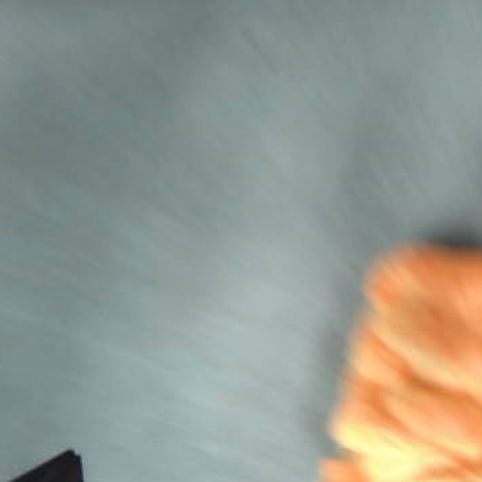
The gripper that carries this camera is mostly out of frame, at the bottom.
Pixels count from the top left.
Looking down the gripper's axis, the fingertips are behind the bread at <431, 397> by three inches.
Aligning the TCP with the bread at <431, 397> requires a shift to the right.
